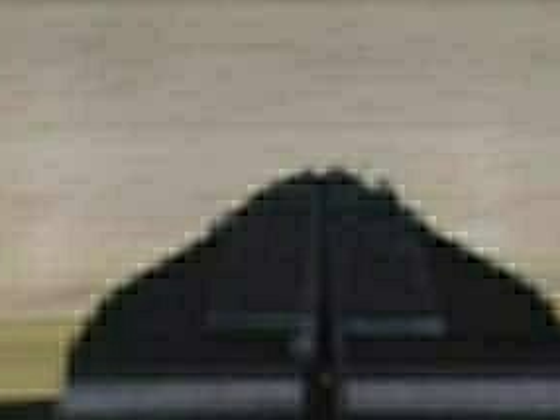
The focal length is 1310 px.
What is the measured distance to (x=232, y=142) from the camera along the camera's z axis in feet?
3.397

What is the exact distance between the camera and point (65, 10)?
119.0 cm

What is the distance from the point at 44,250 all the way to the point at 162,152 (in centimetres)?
14.4

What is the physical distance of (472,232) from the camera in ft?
3.150

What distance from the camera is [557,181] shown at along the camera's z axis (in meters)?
1.017

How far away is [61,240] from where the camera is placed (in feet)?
3.051

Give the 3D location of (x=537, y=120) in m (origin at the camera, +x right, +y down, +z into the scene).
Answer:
(0.216, -0.075, 1.084)

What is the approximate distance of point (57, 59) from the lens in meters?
1.121

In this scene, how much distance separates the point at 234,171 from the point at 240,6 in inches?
10.77

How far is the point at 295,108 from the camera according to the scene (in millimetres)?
1080

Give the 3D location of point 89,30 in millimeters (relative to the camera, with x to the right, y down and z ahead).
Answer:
(-169, -160, 1164)

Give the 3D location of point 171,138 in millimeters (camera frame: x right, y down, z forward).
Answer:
(-85, -57, 1036)

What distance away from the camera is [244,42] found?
116.5 cm

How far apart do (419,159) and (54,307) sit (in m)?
0.320

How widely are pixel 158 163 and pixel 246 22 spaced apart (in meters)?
0.242

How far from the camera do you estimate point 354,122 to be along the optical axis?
1.068 meters
